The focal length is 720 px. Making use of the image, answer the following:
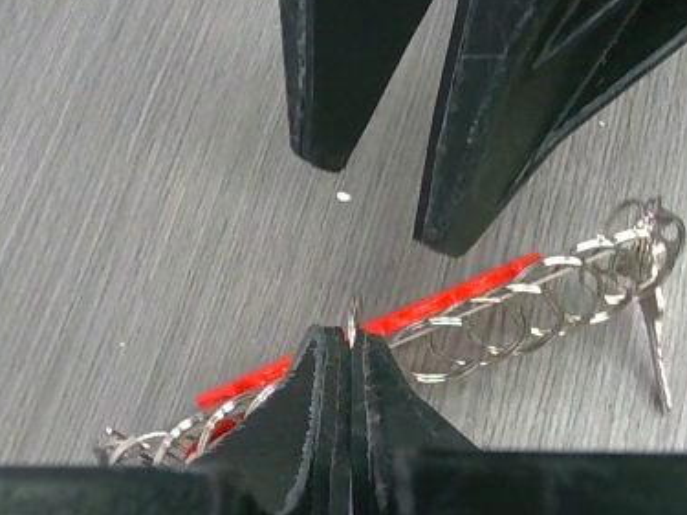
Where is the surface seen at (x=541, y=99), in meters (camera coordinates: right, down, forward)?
(0.032, -0.025, 0.114)

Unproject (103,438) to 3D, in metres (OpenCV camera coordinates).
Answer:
(-0.082, 0.062, 0.248)

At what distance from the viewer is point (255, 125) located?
28.0 cm

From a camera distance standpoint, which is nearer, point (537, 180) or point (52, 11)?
point (537, 180)

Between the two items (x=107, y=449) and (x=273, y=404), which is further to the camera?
(x=107, y=449)

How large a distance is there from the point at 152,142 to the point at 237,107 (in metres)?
0.036

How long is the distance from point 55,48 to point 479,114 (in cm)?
25.8

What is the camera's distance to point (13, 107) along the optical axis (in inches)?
11.97

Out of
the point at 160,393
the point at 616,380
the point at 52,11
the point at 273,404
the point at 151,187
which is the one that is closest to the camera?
the point at 273,404

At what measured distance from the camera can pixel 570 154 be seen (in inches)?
9.95

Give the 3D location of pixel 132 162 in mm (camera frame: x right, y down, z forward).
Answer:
(-83, -37, 285)

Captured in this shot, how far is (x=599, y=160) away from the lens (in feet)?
0.820

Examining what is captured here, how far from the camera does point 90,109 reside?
0.297 m

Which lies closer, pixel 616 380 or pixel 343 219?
pixel 616 380

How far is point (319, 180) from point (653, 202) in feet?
0.381

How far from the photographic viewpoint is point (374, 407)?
99 millimetres

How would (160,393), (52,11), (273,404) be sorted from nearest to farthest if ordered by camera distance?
1. (273,404)
2. (160,393)
3. (52,11)

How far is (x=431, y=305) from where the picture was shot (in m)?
0.228

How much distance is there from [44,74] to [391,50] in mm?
216

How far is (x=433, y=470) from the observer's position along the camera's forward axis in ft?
0.114

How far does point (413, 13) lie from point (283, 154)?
0.444 ft

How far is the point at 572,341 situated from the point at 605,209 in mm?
48

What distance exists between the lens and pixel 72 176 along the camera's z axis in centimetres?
28.7
